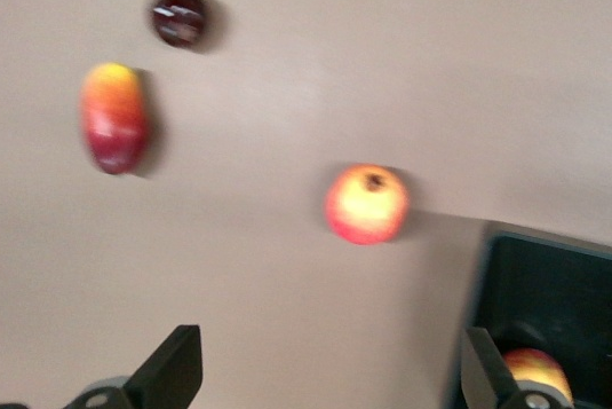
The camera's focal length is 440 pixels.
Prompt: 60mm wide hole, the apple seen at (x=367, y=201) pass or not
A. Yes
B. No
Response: B

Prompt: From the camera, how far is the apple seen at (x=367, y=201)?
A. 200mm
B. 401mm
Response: B

